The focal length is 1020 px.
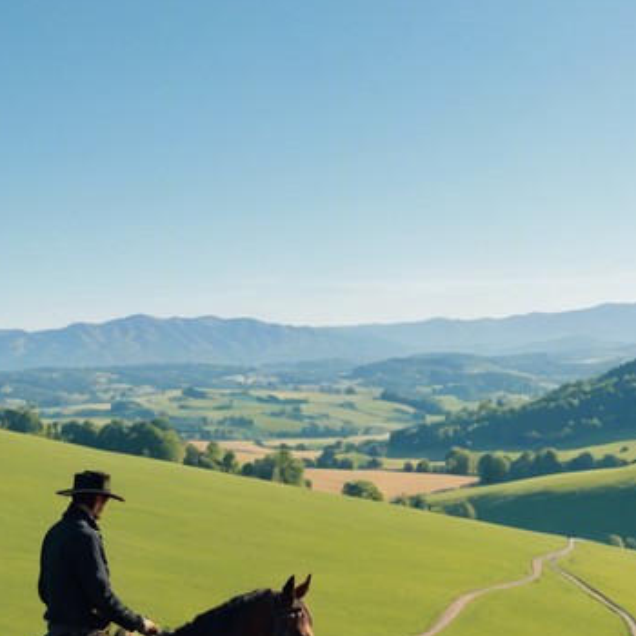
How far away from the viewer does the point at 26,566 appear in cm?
7065

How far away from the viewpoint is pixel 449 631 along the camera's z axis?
7368 centimetres

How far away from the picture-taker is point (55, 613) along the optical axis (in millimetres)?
9295

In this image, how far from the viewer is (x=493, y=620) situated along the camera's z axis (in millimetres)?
77156

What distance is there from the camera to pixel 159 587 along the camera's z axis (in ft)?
237

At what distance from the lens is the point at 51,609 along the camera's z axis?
9482 millimetres

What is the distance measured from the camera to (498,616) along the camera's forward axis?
78.2m

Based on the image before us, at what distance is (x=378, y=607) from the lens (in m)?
77.9

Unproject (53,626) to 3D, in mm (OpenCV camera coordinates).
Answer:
(-2568, 2993, 9432)

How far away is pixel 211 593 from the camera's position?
2890 inches
